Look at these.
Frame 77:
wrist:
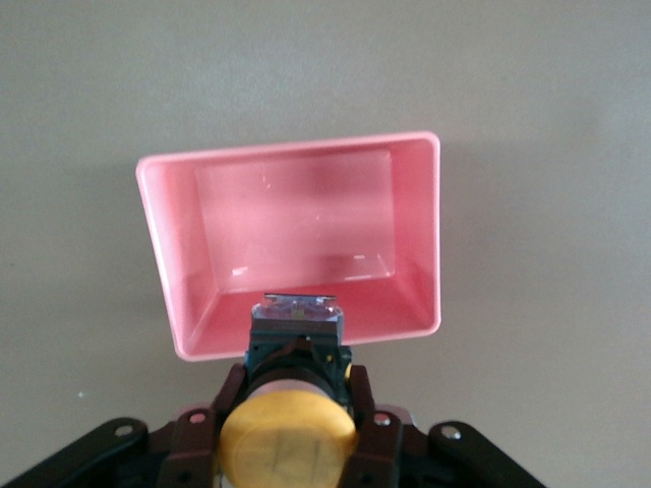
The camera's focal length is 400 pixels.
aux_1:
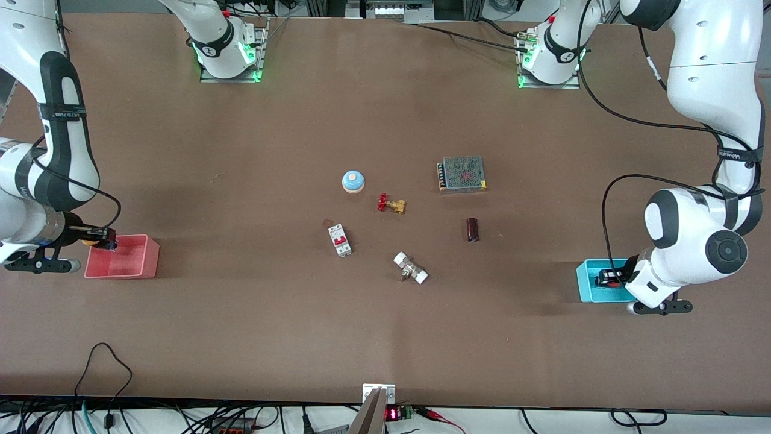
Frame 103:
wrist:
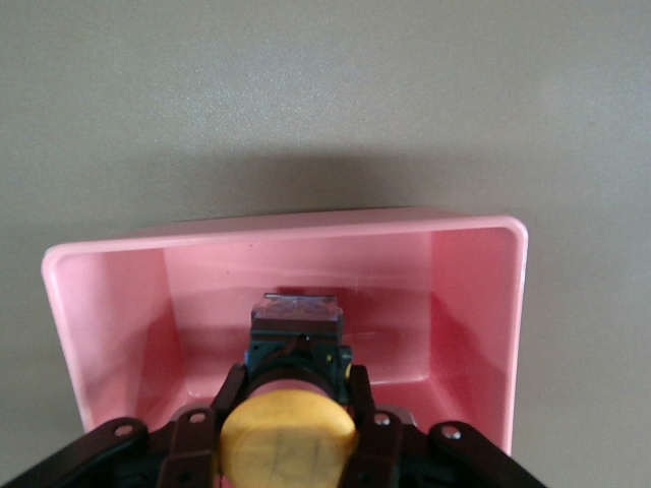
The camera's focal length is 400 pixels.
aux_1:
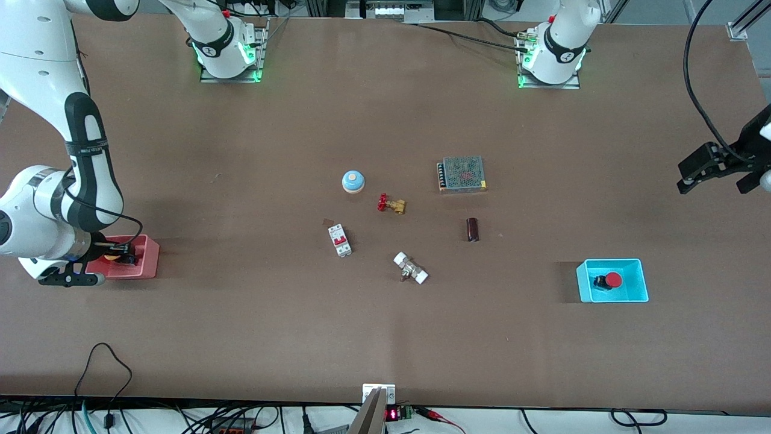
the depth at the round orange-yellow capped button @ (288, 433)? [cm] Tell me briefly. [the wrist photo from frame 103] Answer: 10.1 cm from the camera.
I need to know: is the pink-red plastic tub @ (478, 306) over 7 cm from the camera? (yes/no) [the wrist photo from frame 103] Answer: yes
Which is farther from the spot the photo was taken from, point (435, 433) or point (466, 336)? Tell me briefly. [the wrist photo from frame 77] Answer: point (466, 336)
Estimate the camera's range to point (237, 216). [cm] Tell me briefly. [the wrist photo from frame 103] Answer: 18.5 cm.
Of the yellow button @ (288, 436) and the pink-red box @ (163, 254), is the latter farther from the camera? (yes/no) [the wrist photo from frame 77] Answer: yes
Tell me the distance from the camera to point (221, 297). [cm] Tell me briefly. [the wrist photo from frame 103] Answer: Roughly 19.3 cm.
